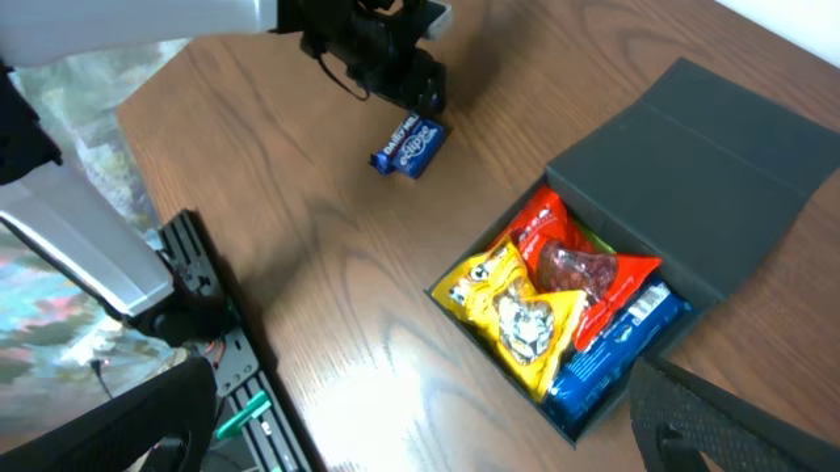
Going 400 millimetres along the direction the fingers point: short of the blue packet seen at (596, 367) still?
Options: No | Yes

No

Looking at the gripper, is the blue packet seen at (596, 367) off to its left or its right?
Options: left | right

right

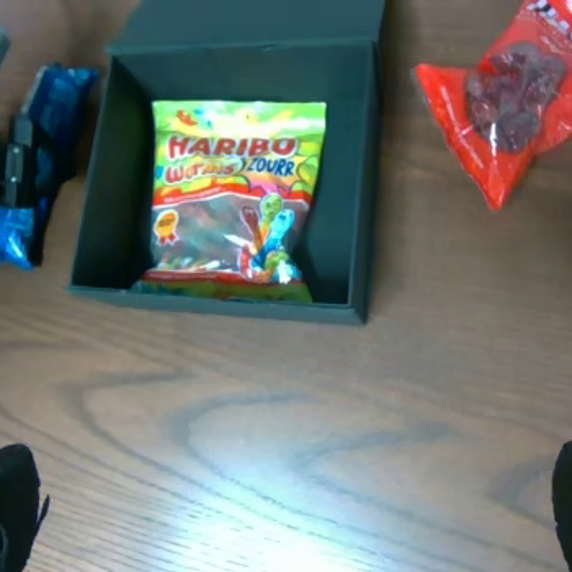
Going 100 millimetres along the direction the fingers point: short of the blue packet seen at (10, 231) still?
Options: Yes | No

Yes

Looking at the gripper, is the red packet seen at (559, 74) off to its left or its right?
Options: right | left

right

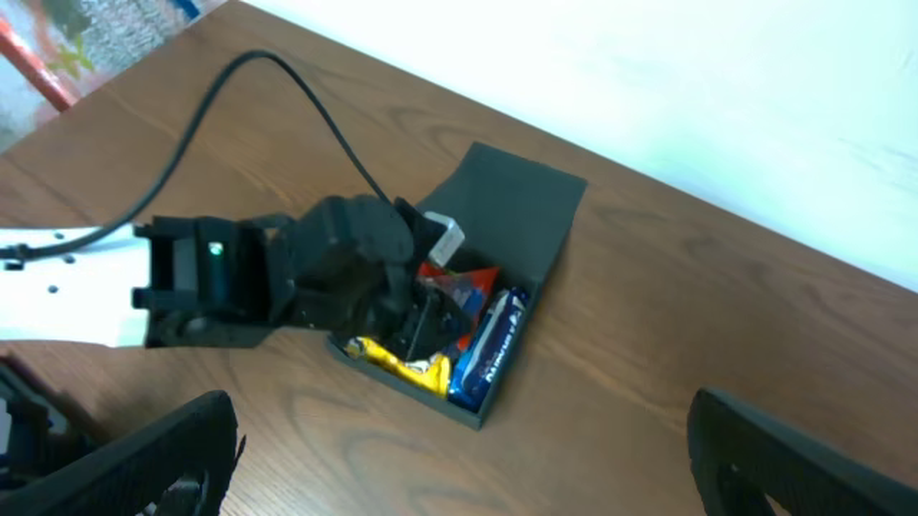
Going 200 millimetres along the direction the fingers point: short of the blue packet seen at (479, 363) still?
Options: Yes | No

Yes

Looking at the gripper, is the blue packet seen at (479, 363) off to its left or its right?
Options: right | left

right

